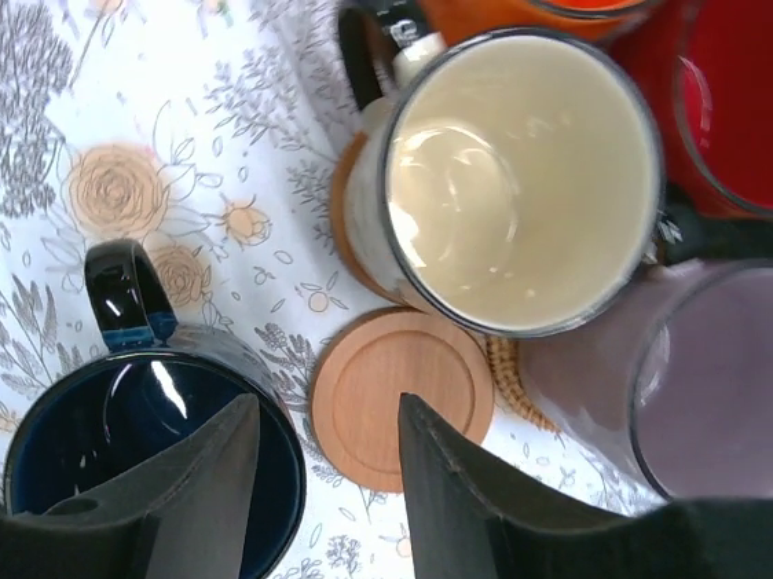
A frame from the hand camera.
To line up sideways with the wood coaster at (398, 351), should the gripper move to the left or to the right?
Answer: right
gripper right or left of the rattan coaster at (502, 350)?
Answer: left
